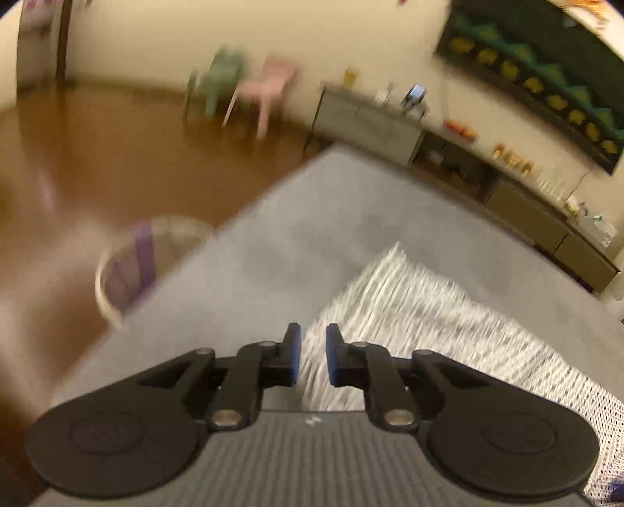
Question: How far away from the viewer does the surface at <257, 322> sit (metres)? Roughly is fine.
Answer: roughly 0.25 m

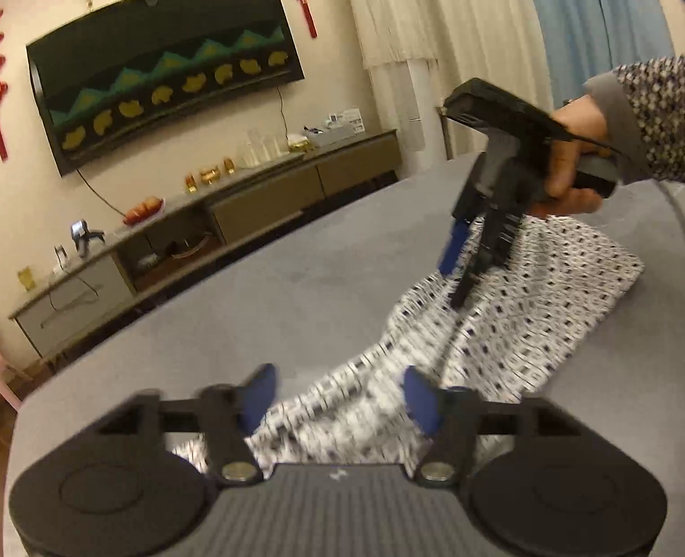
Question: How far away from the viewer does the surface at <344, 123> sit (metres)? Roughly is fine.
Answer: roughly 1.94 m

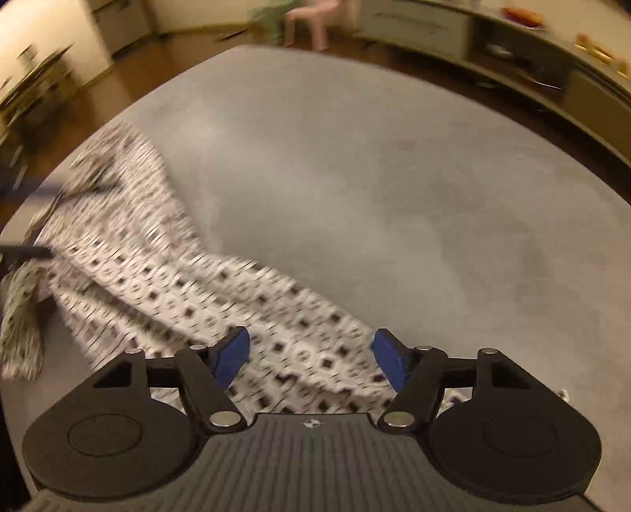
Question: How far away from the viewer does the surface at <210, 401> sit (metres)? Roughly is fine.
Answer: roughly 0.06 m

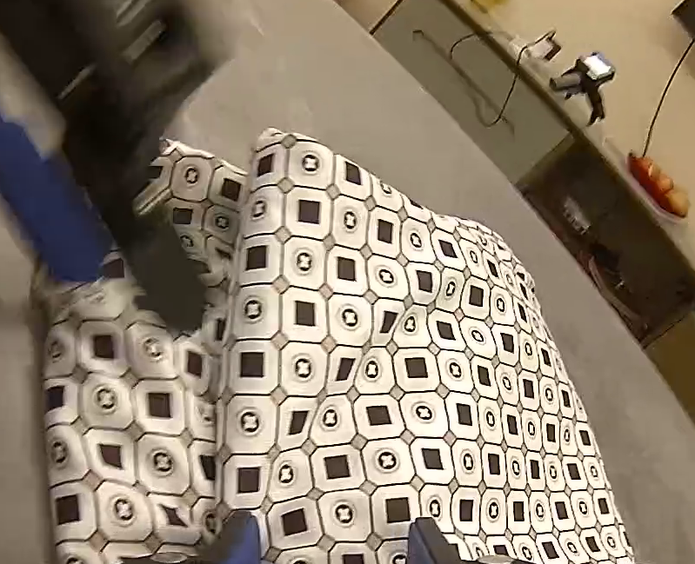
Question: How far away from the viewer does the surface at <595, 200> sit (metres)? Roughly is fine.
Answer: roughly 1.65 m

